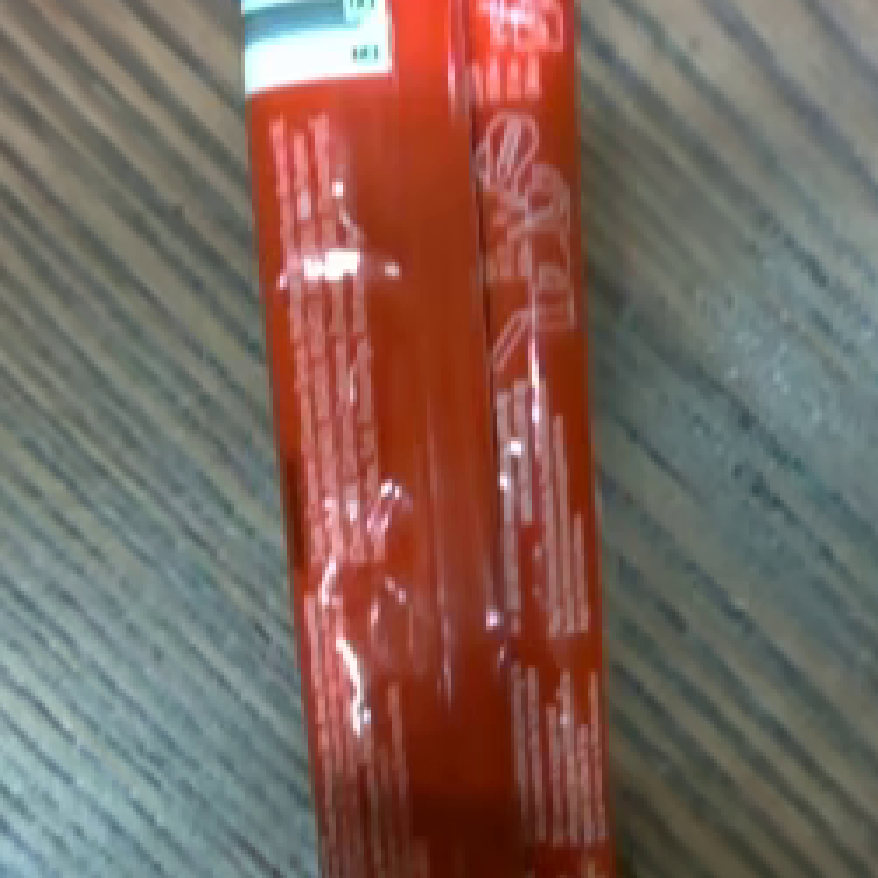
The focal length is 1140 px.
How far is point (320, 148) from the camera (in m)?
0.097
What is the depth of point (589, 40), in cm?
10.5
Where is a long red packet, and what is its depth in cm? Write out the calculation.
Location: (407, 33)
Opposite edges: (291, 573), (595, 560)
Apparent size = √((595 − 291)² + (573 − 560)²) = 304 px
Physical size ≈ 2.7 cm
Distance = focal length × physical size ÷ apparent size = 1140 × 2.7 ÷ 304 = 10.1 cm
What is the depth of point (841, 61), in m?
0.103
